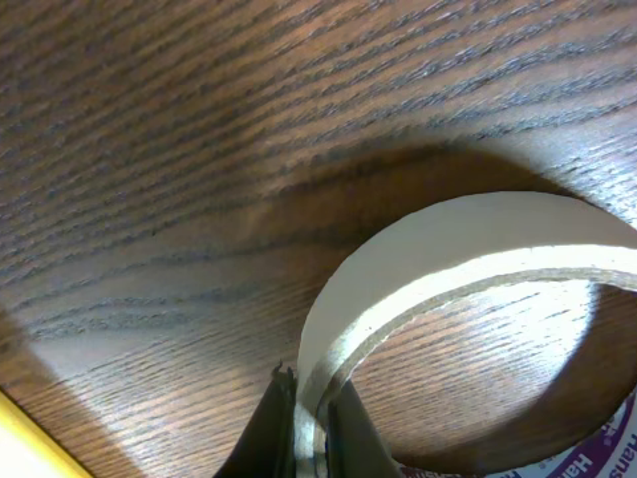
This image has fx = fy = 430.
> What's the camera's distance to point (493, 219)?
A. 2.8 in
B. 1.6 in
A.
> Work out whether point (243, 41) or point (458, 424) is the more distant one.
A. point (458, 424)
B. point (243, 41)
A.
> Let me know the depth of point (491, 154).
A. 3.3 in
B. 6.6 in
A.
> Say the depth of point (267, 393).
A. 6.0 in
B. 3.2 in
B.
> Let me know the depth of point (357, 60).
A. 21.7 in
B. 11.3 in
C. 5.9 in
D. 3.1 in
D.
